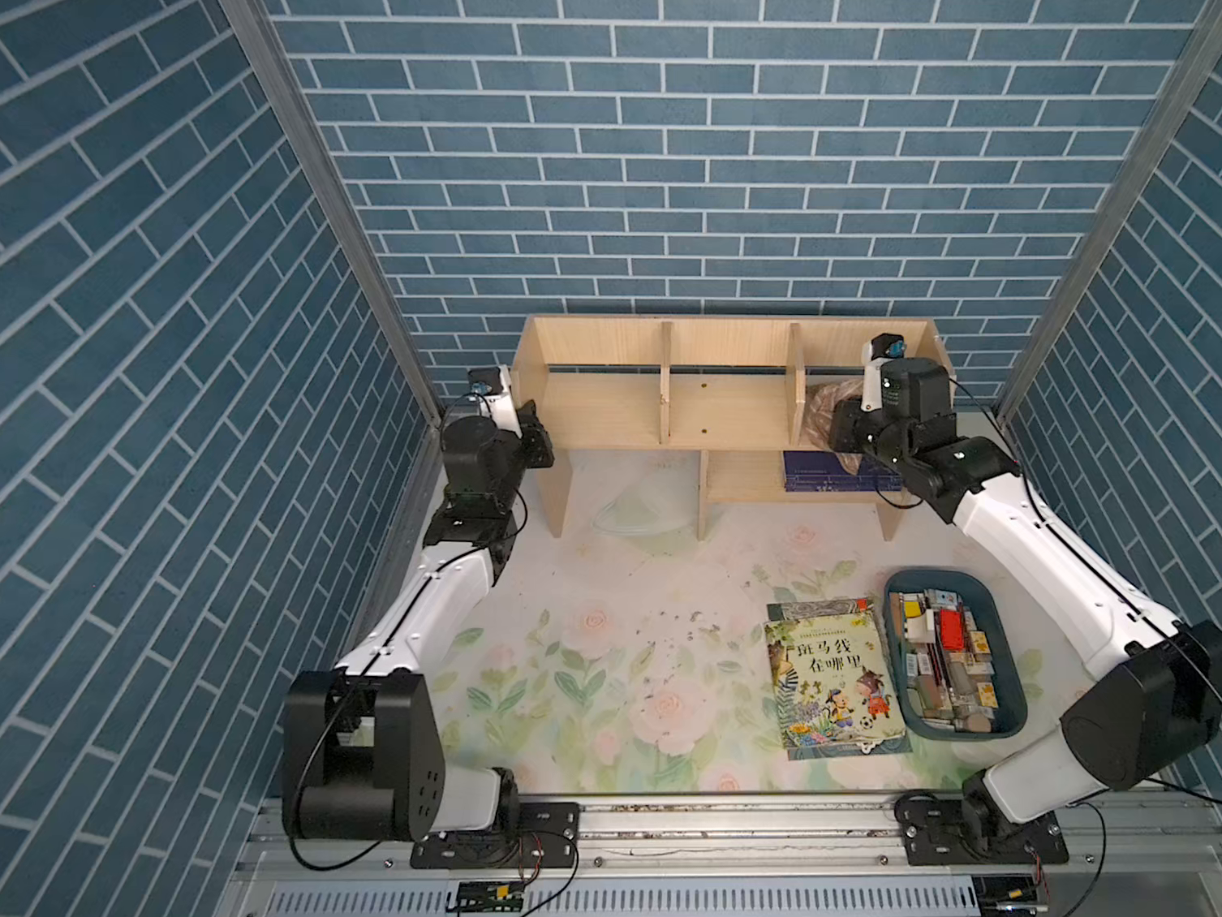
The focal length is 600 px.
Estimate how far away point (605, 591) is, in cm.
96.4
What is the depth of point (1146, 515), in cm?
88.0
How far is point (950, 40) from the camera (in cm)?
76.8
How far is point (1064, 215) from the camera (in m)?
0.95
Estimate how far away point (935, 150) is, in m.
0.88
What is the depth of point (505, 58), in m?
0.78
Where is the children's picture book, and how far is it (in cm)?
(836, 691), 86.0 cm
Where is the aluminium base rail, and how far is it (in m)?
(1184, 825), 0.774 m
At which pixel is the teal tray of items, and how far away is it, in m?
(958, 673), 0.861 m
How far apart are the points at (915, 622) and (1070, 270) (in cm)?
65.4
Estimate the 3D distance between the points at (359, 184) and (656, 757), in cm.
94.9
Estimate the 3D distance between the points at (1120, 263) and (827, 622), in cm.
73.0
